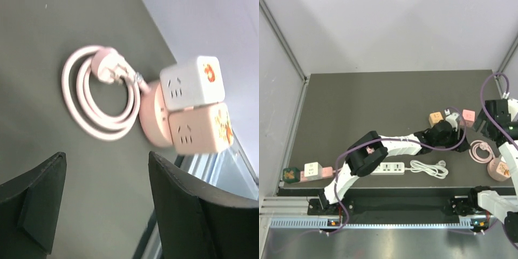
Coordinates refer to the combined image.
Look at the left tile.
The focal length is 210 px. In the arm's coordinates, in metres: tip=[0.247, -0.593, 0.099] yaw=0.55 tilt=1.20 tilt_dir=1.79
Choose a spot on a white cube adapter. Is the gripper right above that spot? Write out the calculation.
White cube adapter: pixel (194, 83)
Spot straight below the gripper: (56, 162)
Gap right in the picture ≈ 0.132 m
Gap up in the picture ≈ 0.093 m
Picture right, in the arm's axes = (cos(yaw), sin(yaw)) = (cos(0.55), sin(0.55)) = (0.853, 0.523)
Picture up, in the arm's axes = (-sin(yaw), cos(yaw)) = (-0.523, 0.853)
Move = gap right * picture right + gap up * picture up = 0.132 * (0.853, 0.523) + 0.093 * (-0.523, 0.853) = (0.064, 0.148) m
New position = tip + move = (0.247, -0.593) + (0.064, 0.148) = (0.311, -0.445) m
Distance to move = sqrt(0.064^2 + 0.148^2) = 0.161 m
Lined up (within 0.02 m)? 0.161 >= 0.02, so no
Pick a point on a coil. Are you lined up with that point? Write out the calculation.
Coil: pixel (110, 136)
Spot straight below the gripper: (56, 162)
Gap right in the picture ≈ 0.065 m
Gap up in the picture ≈ 0.033 m
Picture right, in the arm's axes = (cos(yaw), sin(yaw)) = (cos(0.55), sin(0.55)) = (0.853, 0.523)
Picture up, in the arm's axes = (-sin(yaw), cos(yaw)) = (-0.523, 0.853)
Move = gap right * picture right + gap up * picture up = 0.065 * (0.853, 0.523) + 0.033 * (-0.523, 0.853) = (0.038, 0.062) m
New position = tip + move = (0.247, -0.593) + (0.038, 0.062) = (0.285, -0.531) m
Distance to move = sqrt(0.038^2 + 0.062^2) = 0.073 m
Lined up (within 0.02 m)? 0.073 >= 0.02, so no
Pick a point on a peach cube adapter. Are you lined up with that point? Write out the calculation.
Peach cube adapter: pixel (202, 127)
Spot straight below the gripper: (56, 162)
Gap right in the picture ≈ 0.147 m
Gap up in the picture ≈ 0.043 m
Picture right, in the arm's axes = (cos(yaw), sin(yaw)) = (cos(0.55), sin(0.55)) = (0.853, 0.523)
Picture up, in the arm's axes = (-sin(yaw), cos(yaw)) = (-0.523, 0.853)
Move = gap right * picture right + gap up * picture up = 0.147 * (0.853, 0.523) + 0.043 * (-0.523, 0.853) = (0.103, 0.114) m
New position = tip + move = (0.247, -0.593) + (0.103, 0.114) = (0.350, -0.479) m
Distance to move = sqrt(0.103^2 + 0.114^2) = 0.154 m
Lined up (within 0.02 m)? 0.154 >= 0.02, so no
